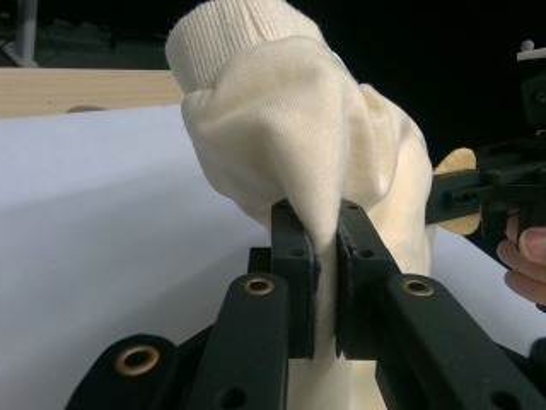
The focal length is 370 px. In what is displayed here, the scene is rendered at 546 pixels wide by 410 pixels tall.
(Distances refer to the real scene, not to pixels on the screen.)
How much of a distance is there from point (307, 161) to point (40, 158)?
0.199 metres

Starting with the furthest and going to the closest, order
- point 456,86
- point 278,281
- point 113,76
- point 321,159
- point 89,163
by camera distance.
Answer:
point 456,86
point 113,76
point 89,163
point 321,159
point 278,281

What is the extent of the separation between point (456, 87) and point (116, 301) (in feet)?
3.246

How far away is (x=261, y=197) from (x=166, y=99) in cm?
31.6

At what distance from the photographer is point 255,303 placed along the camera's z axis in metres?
0.067

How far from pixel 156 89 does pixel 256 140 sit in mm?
347

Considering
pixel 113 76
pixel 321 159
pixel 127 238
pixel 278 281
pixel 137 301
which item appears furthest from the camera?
pixel 113 76

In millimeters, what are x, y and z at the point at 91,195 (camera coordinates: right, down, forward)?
(-107, -6, 221)

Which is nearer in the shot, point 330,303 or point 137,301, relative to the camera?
point 330,303

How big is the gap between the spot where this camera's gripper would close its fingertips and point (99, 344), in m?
0.112

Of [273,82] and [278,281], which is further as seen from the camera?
[273,82]

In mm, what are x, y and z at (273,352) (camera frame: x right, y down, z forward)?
(0, 22, 55)

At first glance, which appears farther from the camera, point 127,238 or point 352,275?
point 127,238

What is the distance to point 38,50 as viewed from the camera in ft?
5.239

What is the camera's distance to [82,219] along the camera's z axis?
0.672 feet

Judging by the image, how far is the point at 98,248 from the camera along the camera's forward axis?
19.6 cm

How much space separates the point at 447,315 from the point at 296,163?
0.164 ft

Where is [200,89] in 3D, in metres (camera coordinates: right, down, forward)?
(-0.020, -0.032, 0.103)

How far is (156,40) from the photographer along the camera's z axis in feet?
7.466

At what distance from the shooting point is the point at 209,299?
203mm

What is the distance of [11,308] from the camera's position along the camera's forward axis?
6.11 inches

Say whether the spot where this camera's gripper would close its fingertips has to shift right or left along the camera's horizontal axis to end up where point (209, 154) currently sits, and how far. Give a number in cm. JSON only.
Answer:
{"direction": "left", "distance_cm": 3.1}

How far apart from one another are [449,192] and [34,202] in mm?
216

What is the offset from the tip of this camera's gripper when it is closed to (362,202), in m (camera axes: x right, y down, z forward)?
(0.018, -0.008, 0.010)

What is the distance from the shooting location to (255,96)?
96mm

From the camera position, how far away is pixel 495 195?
0.602 ft

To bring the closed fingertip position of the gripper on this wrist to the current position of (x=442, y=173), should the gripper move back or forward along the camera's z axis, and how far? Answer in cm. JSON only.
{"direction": "forward", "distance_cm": 8.0}
